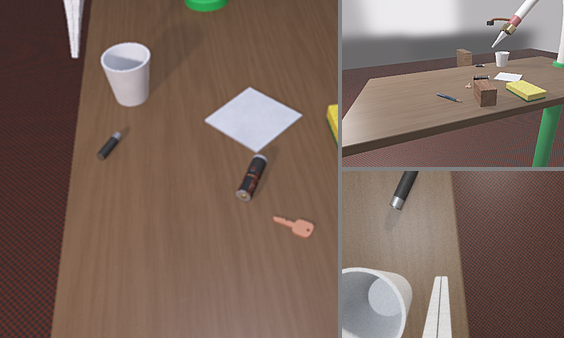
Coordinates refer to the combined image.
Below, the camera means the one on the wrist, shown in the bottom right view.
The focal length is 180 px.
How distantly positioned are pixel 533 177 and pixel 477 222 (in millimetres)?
431

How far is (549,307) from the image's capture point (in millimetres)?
1089

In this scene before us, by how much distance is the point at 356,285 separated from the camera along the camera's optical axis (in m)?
0.191

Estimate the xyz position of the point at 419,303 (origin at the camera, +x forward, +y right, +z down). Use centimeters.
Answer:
(22.3, -4.1, 5.8)

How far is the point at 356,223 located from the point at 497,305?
1003 millimetres

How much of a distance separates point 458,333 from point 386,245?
0.136 meters

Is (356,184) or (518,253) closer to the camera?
(356,184)

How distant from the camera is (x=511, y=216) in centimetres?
109.0

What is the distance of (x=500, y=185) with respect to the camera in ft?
3.579

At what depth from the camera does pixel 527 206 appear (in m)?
1.091

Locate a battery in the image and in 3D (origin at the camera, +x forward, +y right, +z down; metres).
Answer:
(403, 189), at (0.210, -0.056, -0.073)

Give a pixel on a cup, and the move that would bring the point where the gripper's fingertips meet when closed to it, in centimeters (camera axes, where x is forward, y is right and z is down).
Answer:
[360,304], offset (8.2, -9.3, 3.8)

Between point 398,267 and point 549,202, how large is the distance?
113.1 cm

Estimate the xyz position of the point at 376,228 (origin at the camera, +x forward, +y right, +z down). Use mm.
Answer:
(223, -91, -31)

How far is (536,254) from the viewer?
1.090 meters

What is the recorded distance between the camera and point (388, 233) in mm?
223

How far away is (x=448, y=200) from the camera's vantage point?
22.4 centimetres
